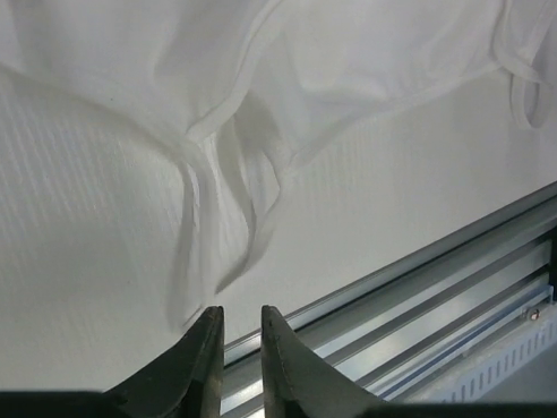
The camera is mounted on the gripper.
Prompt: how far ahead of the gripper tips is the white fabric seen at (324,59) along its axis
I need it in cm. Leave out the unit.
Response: 12.2

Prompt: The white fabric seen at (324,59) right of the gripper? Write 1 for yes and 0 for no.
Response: 1

